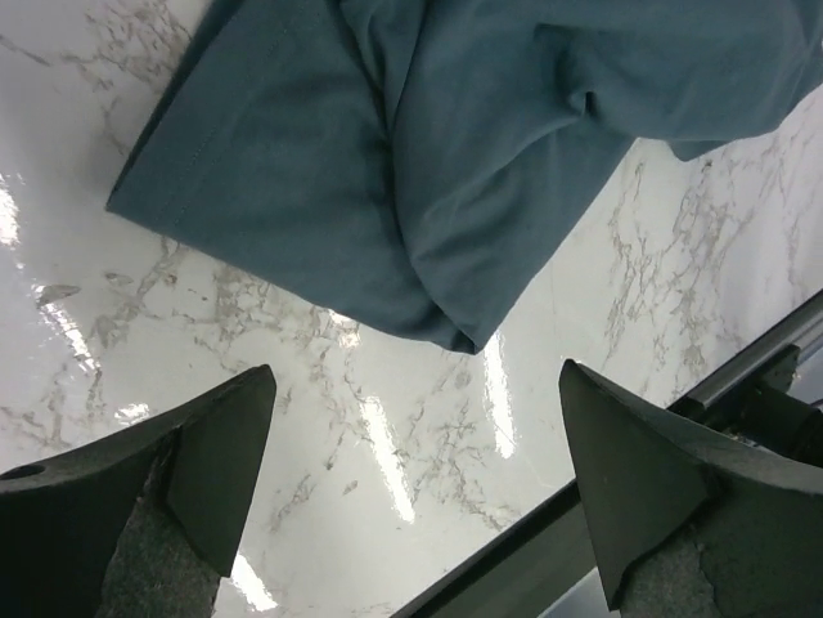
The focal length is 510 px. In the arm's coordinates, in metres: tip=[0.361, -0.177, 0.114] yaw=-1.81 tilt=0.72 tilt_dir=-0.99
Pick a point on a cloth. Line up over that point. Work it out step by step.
Cloth: pixel (392, 160)
Where the gripper would land: (306, 285)
Error right in the picture ≈ 0.043 m
Error up in the picture ≈ 0.052 m
Picture right, in the arm's axes = (cos(yaw), sin(yaw)) = (cos(-1.81), sin(-1.81)) = (-0.237, -0.972)
Picture up, in the arm's axes = (-sin(yaw), cos(yaw)) = (0.972, -0.237)
Move = error right * picture right + error up * picture up = 0.043 * (-0.237, -0.972) + 0.052 * (0.972, -0.237) = (0.040, -0.054) m
New position = tip + move = (0.361, -0.177) + (0.040, -0.054) = (0.401, -0.231) m
Distance to move = sqrt(0.040^2 + (-0.054)^2) = 0.067 m
Lined up to begin with (within 0.02 m)? 0.067 >= 0.02, so no
